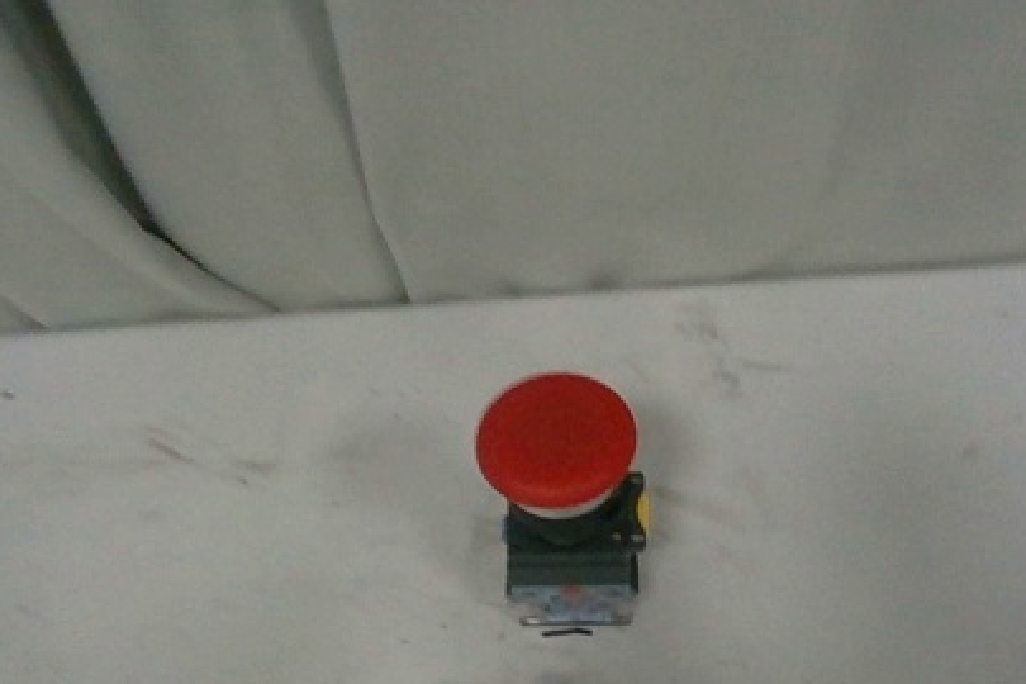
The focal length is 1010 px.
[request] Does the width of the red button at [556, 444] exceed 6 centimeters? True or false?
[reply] False.
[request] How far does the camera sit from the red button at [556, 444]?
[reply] 23.6 centimeters.
